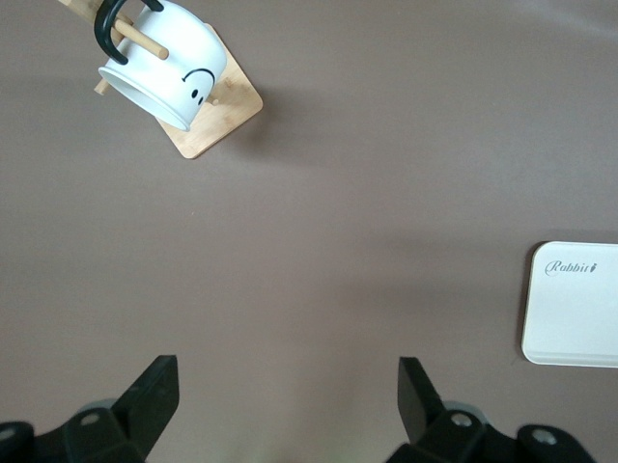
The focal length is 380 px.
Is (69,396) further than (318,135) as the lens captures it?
Yes

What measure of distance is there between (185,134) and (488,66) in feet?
1.66

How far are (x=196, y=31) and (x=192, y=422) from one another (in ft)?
2.13

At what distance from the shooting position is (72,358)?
676 mm

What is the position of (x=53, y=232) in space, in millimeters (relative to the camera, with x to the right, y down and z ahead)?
(-450, -5, 646)

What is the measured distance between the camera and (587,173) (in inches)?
24.59

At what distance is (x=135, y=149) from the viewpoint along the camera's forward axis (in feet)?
2.06

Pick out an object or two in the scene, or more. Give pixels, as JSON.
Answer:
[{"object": "cup", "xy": [164, 64]}]

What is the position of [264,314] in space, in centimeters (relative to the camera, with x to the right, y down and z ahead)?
(-8.5, 14.0, 66.2)

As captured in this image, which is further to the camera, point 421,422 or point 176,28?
point 176,28

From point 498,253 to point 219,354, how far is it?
52.3 cm

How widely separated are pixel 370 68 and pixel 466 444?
609mm

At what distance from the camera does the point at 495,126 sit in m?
0.62

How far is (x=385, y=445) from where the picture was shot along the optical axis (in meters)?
0.69

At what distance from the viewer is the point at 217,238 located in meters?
0.65

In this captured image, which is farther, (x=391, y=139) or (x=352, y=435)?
(x=352, y=435)

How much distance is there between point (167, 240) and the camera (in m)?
0.65

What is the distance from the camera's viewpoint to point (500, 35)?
0.60 m
